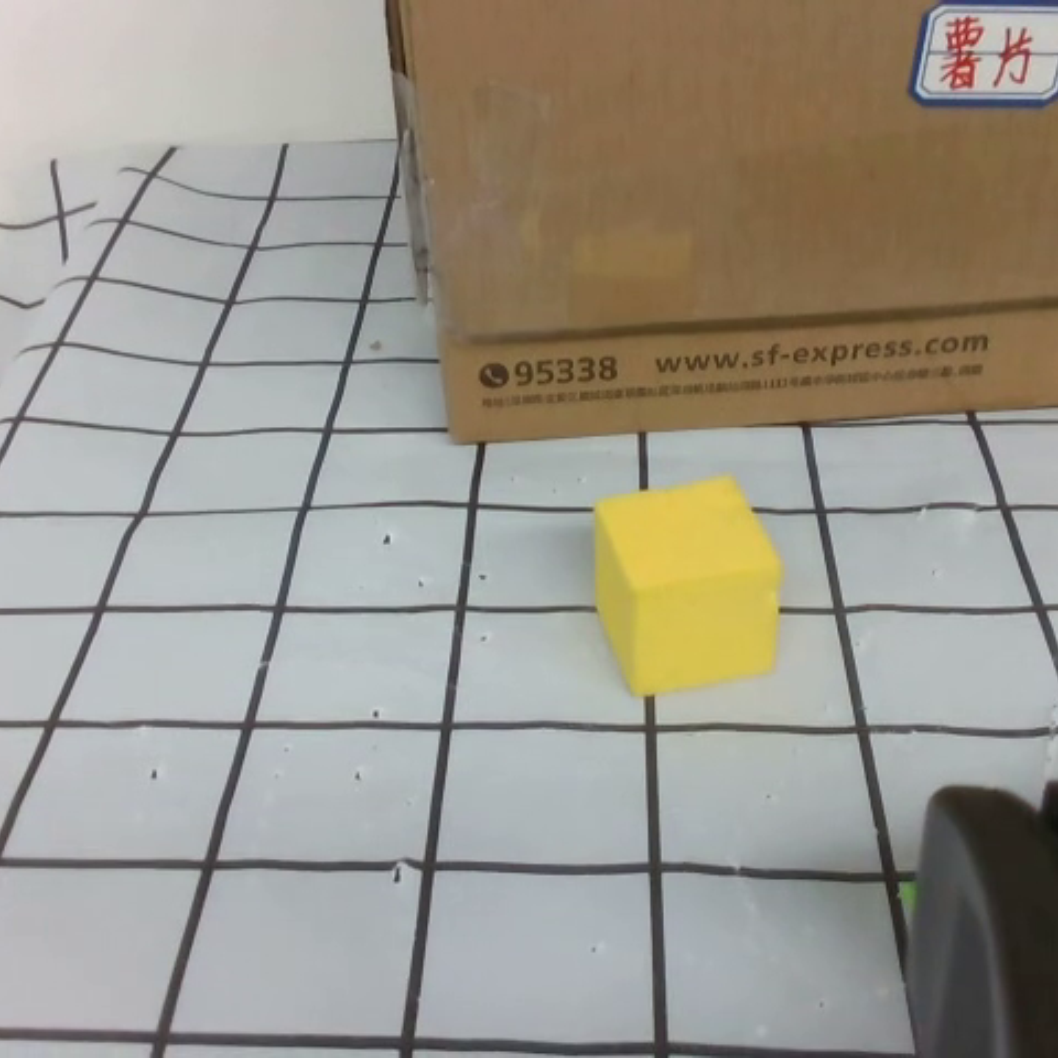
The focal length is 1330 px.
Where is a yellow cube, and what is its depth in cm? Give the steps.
Pixel: (686, 585)
Opposite edges: (671, 488), (707, 685)
Size in the image = sqrt((707 - 671)^2 + (685 - 488)^2) = 200 px
Actual size: about 4.8 cm
Distance = focal length * actual size / size in the image = 1330 * 4.8 / 200 = 31.9 cm
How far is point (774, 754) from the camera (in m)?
0.304
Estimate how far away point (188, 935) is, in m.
0.275
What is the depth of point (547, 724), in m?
0.314
